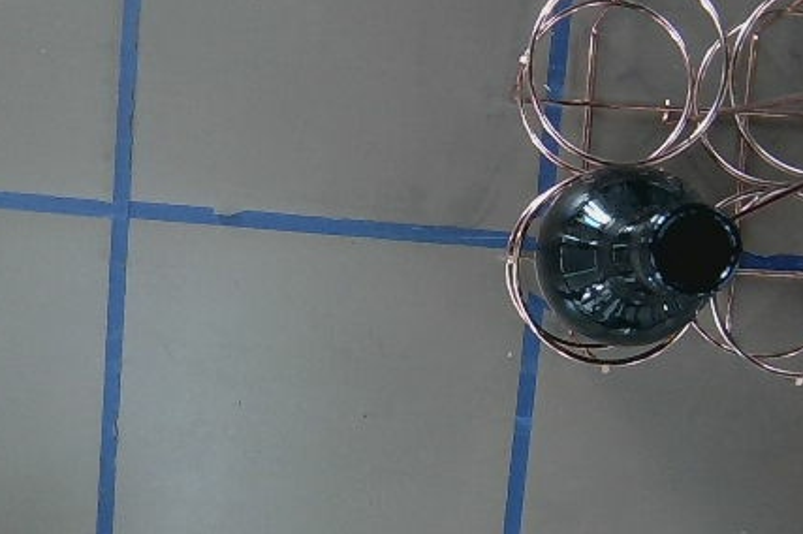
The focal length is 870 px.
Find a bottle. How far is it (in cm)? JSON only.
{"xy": [634, 254], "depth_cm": 26.4}
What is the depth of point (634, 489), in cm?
50.7
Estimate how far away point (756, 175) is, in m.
0.48
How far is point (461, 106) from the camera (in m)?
0.49
